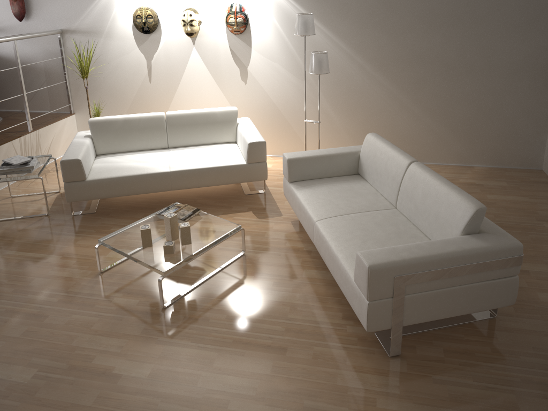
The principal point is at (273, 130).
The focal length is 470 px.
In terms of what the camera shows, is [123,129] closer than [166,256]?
No

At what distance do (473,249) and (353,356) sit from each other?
0.86 m

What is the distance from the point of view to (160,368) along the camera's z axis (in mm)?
2469

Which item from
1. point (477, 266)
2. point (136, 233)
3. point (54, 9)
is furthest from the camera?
point (54, 9)

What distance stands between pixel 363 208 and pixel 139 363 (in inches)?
67.8

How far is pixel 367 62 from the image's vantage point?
5017 mm

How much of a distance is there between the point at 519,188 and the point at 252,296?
2.97 m

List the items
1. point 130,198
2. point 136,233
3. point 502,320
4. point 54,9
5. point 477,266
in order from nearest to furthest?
point 477,266
point 502,320
point 136,233
point 130,198
point 54,9

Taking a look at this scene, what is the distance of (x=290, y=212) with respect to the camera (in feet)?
13.7

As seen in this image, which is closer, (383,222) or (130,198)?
(383,222)

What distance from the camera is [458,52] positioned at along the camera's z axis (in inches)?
189

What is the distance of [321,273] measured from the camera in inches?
128

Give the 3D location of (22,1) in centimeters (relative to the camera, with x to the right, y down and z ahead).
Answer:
(-300, -154, 559)

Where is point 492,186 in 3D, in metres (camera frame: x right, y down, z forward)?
(2.13, 0.55, 4.58)

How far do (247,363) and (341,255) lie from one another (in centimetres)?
79

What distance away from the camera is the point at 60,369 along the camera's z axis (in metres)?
2.48

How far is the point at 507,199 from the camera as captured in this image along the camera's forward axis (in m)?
4.30

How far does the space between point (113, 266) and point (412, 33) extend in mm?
3566

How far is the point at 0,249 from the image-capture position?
145 inches

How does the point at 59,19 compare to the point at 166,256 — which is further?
the point at 59,19

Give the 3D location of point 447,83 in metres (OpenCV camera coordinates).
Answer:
(1.81, -0.49, 4.91)

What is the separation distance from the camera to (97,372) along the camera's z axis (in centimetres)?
246

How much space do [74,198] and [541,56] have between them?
460cm
